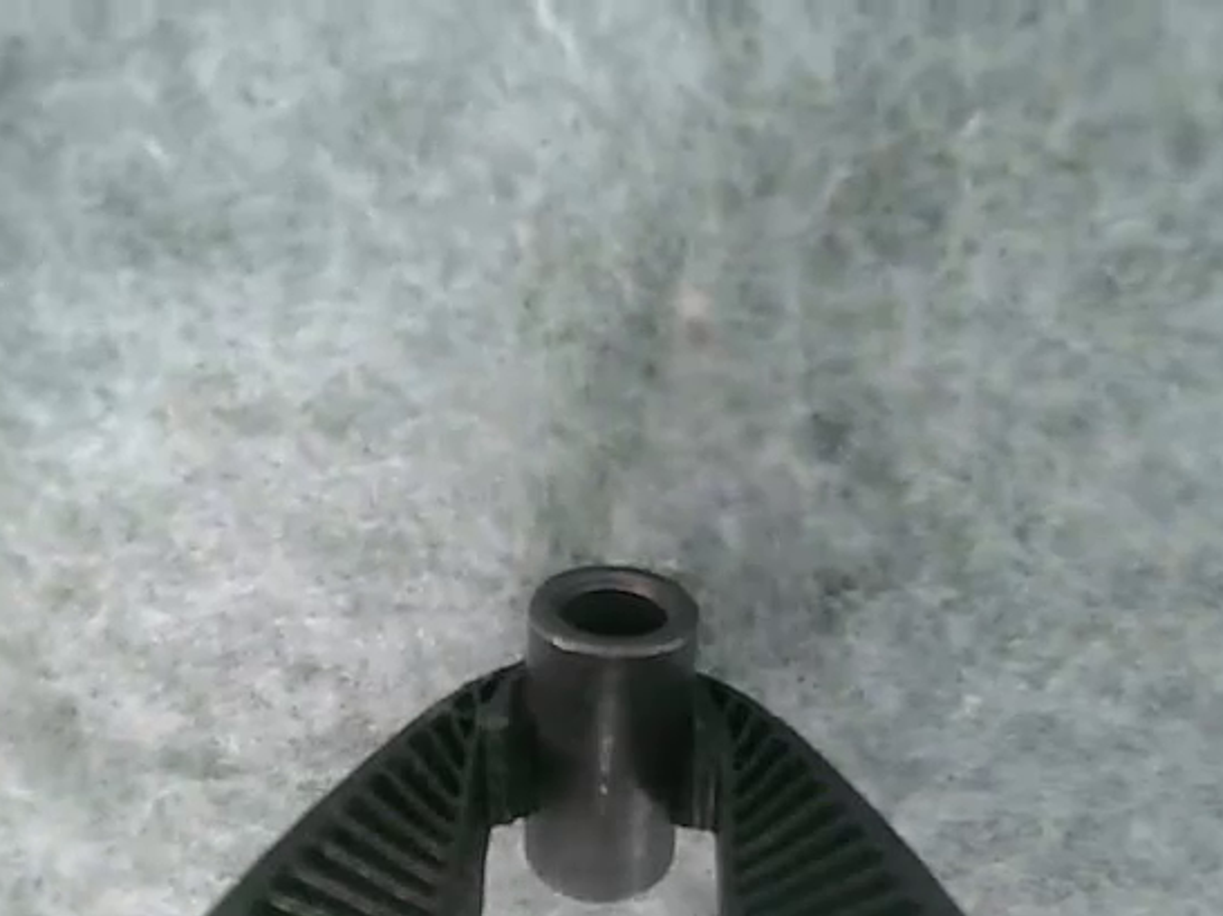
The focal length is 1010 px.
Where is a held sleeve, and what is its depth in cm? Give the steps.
Position in the image: (610, 773)
Edges: (607, 901), (611, 567)
Apparent size = √((611 - 607)² + (901 - 567)²) = 334 px
Physical size ≈ 3.9 cm
Distance = focal length · physical size / apparent size = 1010 · 3.9 / 334 = 11.8 cm
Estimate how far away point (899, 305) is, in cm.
12.2
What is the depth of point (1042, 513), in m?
0.13
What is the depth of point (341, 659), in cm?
13.7
